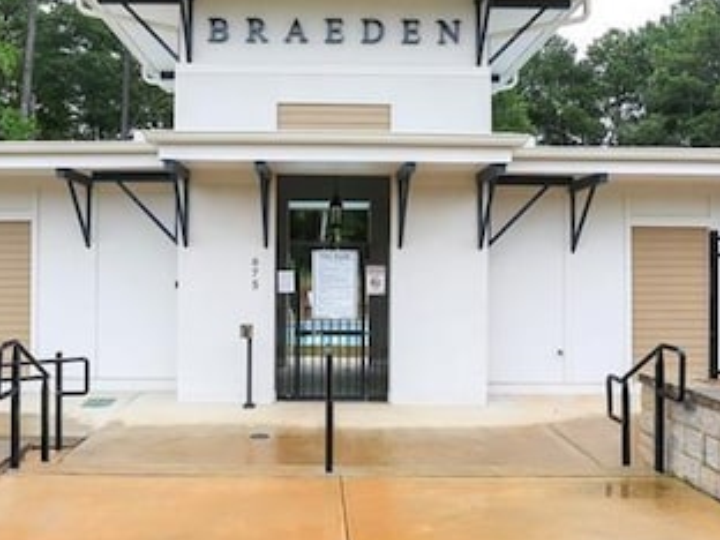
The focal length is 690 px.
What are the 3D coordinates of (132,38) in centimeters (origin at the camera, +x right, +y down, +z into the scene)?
(-341, -347, 1005)

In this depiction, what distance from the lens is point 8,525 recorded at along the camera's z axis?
4331mm

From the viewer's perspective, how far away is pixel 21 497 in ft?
15.9

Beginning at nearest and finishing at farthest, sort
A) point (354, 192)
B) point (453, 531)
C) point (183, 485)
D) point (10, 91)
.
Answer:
point (453, 531), point (183, 485), point (354, 192), point (10, 91)

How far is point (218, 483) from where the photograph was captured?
526cm

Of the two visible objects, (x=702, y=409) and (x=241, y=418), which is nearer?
(x=702, y=409)

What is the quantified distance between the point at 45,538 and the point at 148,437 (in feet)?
8.24

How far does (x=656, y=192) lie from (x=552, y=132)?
27794 mm

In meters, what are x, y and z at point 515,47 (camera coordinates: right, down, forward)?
(2.27, -3.30, 10.25)

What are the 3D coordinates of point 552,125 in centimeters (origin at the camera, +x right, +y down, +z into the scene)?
(973, -741, 3571)

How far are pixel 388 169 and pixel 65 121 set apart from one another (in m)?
19.5

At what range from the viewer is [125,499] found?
4864mm

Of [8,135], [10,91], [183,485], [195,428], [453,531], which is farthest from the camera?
[10,91]

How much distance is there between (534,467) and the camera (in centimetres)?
583

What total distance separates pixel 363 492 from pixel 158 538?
154 cm

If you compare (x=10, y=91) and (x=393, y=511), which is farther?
(x=10, y=91)

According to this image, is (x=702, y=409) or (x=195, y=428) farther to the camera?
(x=195, y=428)

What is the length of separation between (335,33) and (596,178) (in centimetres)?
370

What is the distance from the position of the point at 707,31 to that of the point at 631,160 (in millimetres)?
32934

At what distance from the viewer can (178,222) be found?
8.00 m

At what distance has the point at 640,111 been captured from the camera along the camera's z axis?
38156 mm

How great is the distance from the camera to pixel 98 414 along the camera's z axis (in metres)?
7.63

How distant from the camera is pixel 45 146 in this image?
8180 mm
